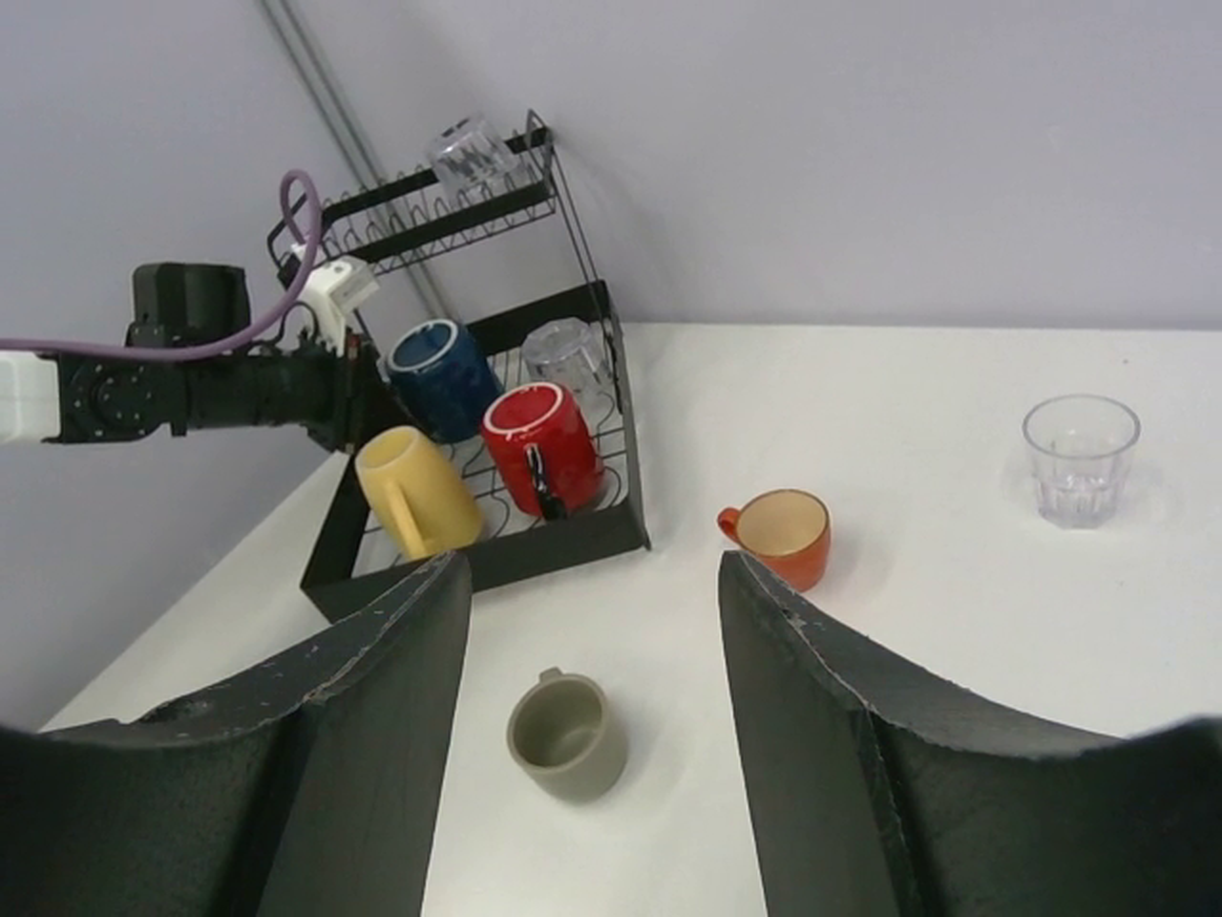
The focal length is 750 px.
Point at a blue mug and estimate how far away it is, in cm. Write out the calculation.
Pixel: (443, 381)
Edges: (413, 331), (478, 434)
Size in pixels = √((478 - 413)² + (434 - 331)²) = 122 px
True size ≈ 11.0 cm
Depth = focal length × true size / size in pixels = 750 × 11.0 / 122 = 67.6 cm
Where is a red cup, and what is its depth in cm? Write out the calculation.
Pixel: (537, 434)
Edges: (500, 471), (586, 429)
Size in pixels = √((586 - 500)² + (471 - 429)²) = 96 px
True size ≈ 7.9 cm
Depth = focal length × true size / size in pixels = 750 × 7.9 / 96 = 61.7 cm
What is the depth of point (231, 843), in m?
0.056
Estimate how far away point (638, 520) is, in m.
0.580
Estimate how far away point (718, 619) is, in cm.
53.5
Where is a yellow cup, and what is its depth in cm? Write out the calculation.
Pixel: (417, 495)
Edges: (379, 517), (455, 470)
Size in pixels = √((455 - 379)² + (517 - 470)²) = 89 px
True size ≈ 7.3 cm
Depth = focal length × true size / size in pixels = 750 × 7.3 / 89 = 61.5 cm
